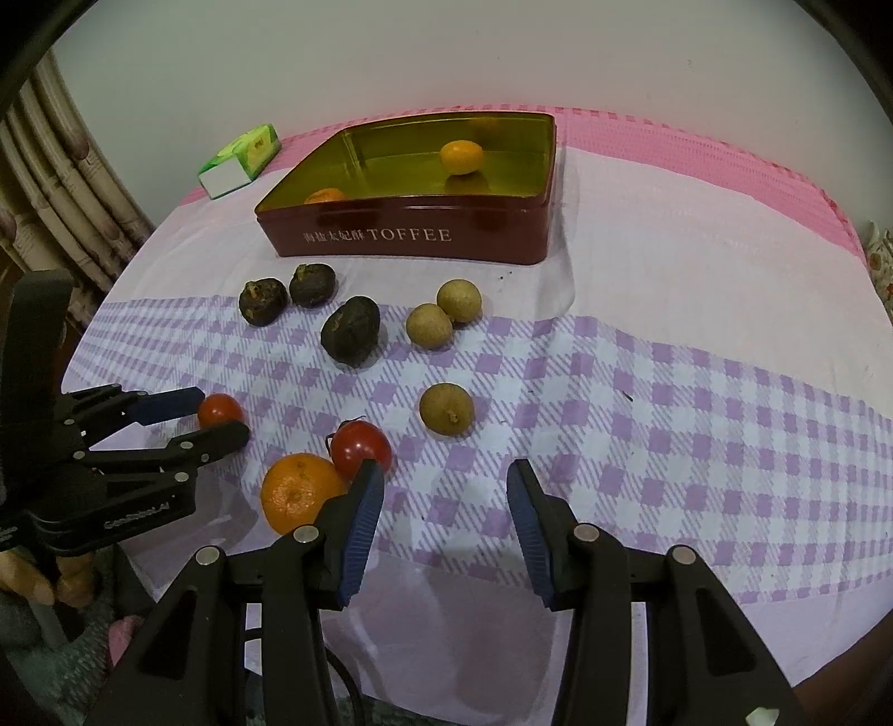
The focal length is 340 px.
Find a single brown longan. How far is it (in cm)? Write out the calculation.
Location: (447, 409)
Endpoints: (418, 409), (474, 409)
Span in the image = 474 - 418 = 56 px
Actual span ~ 2.5 cm
Depth = focal length * actual span / span in the image = 340 * 2.5 / 56 = 15.2 cm
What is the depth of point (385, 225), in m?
0.212
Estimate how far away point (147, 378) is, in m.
0.236
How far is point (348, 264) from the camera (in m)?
0.242
